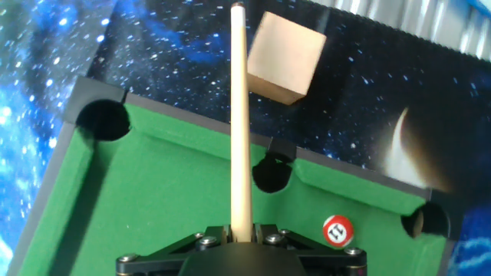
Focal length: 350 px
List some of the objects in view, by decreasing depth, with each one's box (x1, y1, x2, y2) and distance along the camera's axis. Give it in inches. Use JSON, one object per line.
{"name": "wooden block", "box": [248, 12, 326, 105], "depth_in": 12.0}
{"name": "green mini pool table", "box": [8, 77, 463, 276], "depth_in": 11.2}
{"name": "red striped billiard ball", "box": [323, 215, 354, 248], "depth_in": 11.1}

